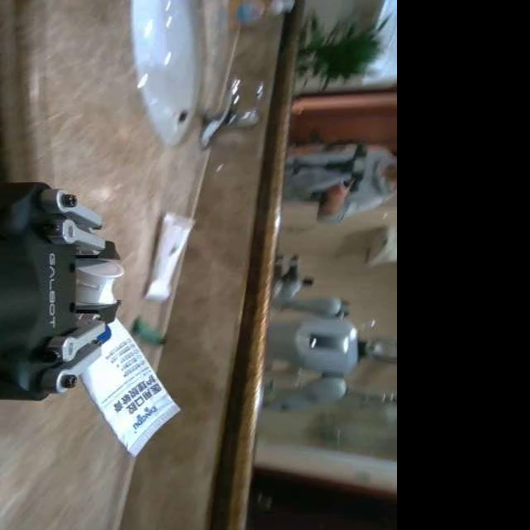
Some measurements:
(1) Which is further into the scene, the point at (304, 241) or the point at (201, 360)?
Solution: The point at (304, 241)
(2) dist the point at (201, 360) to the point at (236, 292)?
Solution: Approximately 0.17 metres
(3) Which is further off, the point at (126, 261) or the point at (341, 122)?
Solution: The point at (341, 122)
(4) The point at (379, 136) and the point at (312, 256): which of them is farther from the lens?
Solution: The point at (312, 256)
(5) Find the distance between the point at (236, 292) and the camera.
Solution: Approximately 0.65 metres
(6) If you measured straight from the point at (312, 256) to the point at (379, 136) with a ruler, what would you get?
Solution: Approximately 1.21 metres
